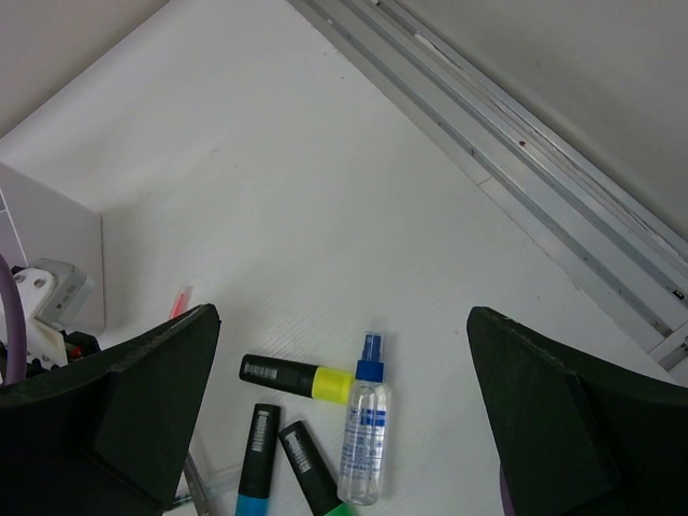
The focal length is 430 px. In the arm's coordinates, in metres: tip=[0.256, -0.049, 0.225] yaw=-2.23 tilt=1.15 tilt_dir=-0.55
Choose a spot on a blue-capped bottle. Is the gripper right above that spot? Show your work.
Blue-capped bottle: at (367, 411)
Spot straight below the gripper: (403, 352)
Offset right in the image ≈ -0.028 m
Offset up in the image ≈ -0.046 m
Image right, in the arm's axes = (cos(yaw), sin(yaw)) = (cos(-2.23), sin(-2.23)) = (-0.612, -0.790)
Image up, in the arm's axes = (-sin(yaw), cos(yaw)) = (0.790, -0.612)
Move = offset right × image right + offset up × image up = -0.028 × (-0.612, -0.790) + (-0.046) × (0.790, -0.612) = (-0.019, 0.050) m
Goal = tip + move = (0.256, -0.049) + (-0.019, 0.050) = (0.237, 0.001) m
Distance to move = √((-0.019)² + 0.050²) = 0.053 m
Lined up (within 0.02 m)? 0.053 ≥ 0.02, so no
